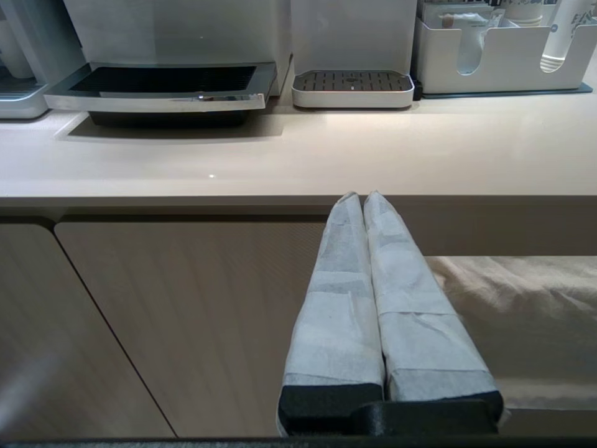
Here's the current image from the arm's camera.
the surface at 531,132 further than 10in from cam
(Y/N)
Y
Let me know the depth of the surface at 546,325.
In this image, the depth of the surface at 546,325 is roughly 29in.
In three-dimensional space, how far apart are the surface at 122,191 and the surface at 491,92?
The segment joining the surface at 122,191 and the surface at 491,92 has a length of 23in.
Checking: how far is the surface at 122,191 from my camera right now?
The surface at 122,191 is at a depth of 19in.
